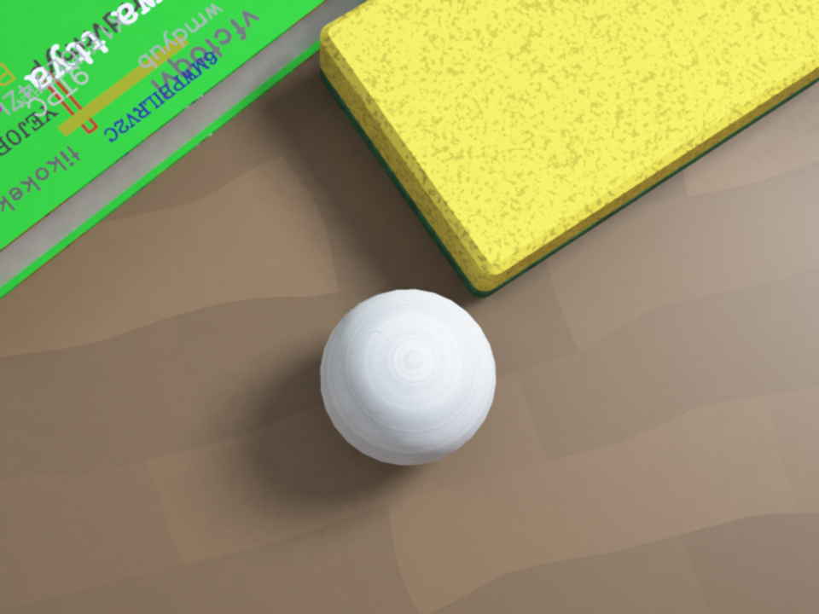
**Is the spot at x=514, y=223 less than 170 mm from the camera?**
No

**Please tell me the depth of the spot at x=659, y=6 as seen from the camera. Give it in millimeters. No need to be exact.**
311

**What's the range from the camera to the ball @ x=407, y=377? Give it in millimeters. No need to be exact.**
271

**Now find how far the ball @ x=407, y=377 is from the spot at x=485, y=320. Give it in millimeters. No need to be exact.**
50

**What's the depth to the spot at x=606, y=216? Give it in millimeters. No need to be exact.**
319

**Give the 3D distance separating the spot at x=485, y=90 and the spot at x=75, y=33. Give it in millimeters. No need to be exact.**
97

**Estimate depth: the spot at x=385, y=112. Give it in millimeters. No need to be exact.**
300

